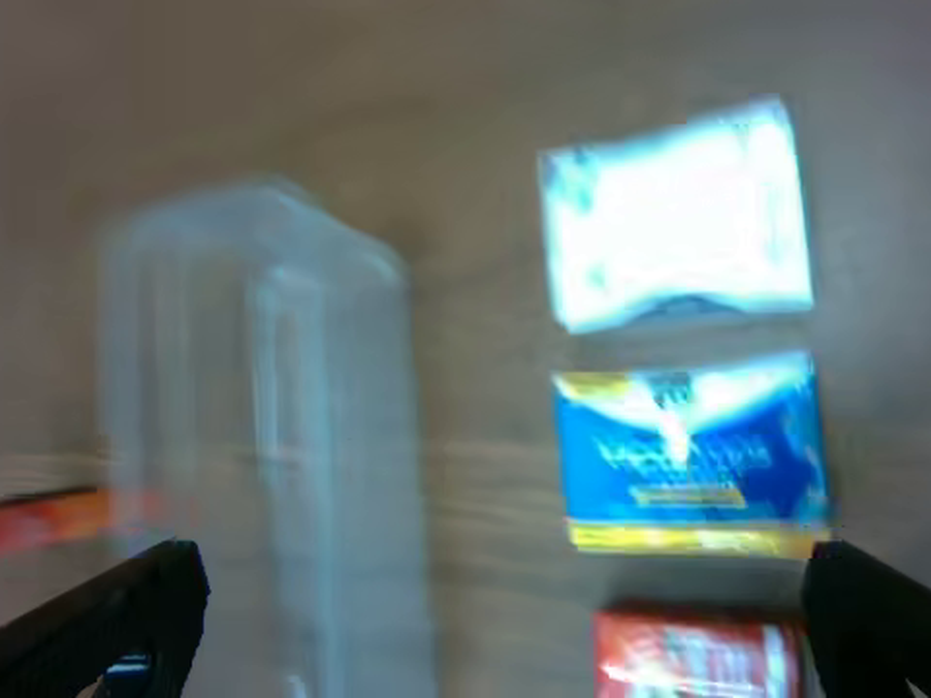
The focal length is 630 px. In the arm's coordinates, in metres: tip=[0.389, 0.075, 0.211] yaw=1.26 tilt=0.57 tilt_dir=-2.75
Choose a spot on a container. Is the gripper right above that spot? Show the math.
Container: pixel (256, 371)
Spot straight below the gripper: (667, 423)
Error right in the image: about -0.272 m
Error up in the image: about 0.016 m
Image right, in the arm's axes = (cos(yaw), sin(yaw)) = (cos(1.26), sin(1.26)) = (0.306, 0.952)
Image up, in the arm's axes = (-sin(yaw), cos(yaw)) = (-0.952, 0.306)
Move = error right * image right + error up * image up = -0.272 * (0.306, 0.952) + 0.016 * (-0.952, 0.306) = (-0.098, -0.254) m
New position = tip + move = (0.389, 0.075) + (-0.098, -0.254) = (0.291, -0.179) m
Length of the move = sqrt((-0.098)^2 + (-0.254)^2) = 0.272 m
Lined up (within 0.02 m)? 0.272 >= 0.02, so no
